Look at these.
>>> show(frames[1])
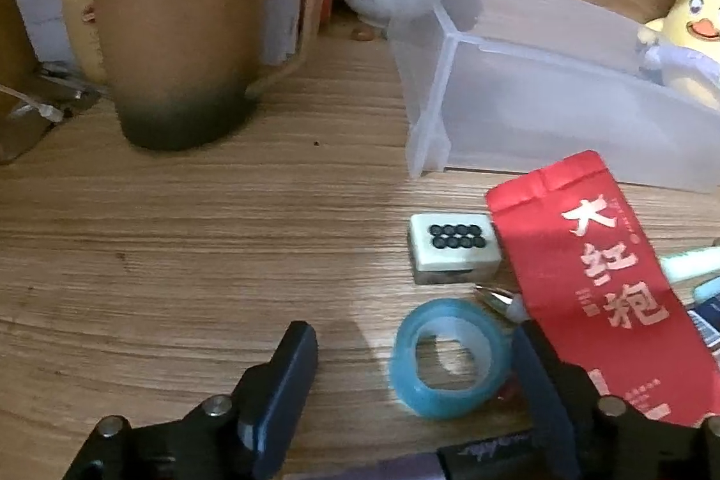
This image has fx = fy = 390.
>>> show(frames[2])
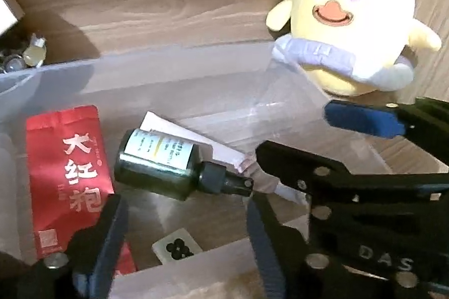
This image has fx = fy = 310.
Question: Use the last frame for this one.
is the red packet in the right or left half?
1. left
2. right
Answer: 1.

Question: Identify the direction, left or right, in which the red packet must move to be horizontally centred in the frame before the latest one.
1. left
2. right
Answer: 1.

